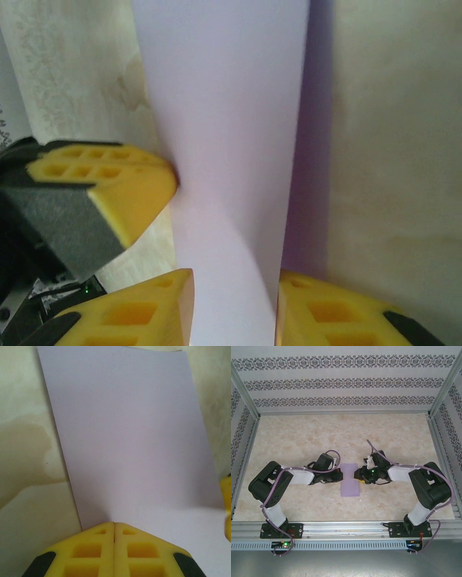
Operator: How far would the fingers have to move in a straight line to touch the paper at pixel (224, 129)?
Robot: 5.5 centimetres.
